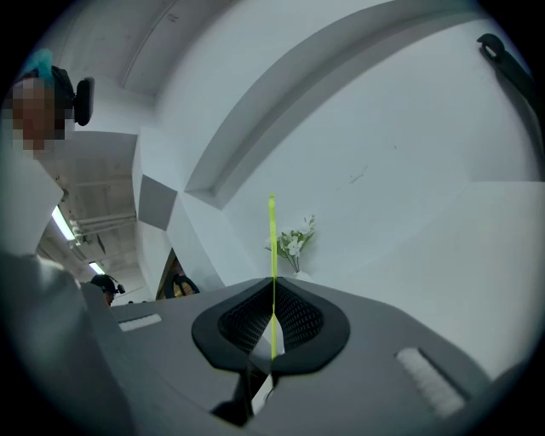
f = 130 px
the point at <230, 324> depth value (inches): 2.1
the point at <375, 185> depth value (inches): 13.6
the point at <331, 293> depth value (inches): 2.8
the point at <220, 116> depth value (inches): 15.6
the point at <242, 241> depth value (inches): 25.1
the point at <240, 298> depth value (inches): 2.6
